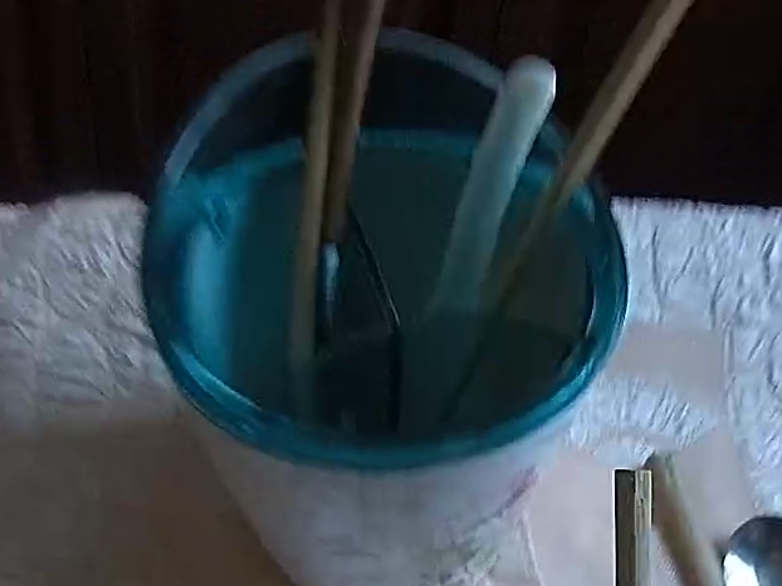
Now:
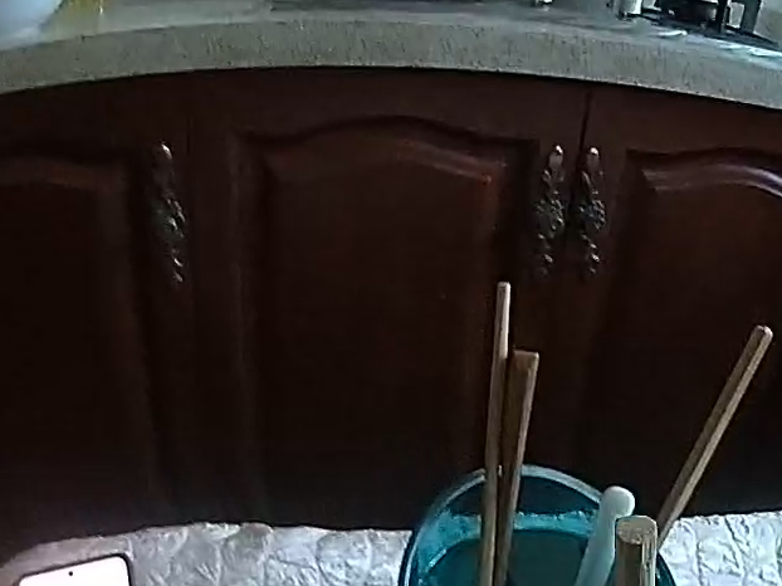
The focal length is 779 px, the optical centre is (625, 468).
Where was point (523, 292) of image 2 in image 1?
out of view
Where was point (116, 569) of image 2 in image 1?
out of view
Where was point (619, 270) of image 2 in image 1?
out of view
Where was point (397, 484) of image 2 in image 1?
hidden
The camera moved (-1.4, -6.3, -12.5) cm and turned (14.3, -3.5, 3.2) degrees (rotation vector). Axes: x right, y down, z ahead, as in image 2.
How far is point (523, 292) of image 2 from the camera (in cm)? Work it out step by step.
Match in image 1: out of view, so can't triangulate
Estimated depth ~ 79.9 cm
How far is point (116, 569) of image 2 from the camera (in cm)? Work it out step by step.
Match in image 1: out of view, so can't triangulate
Estimated depth ~ 33.5 cm
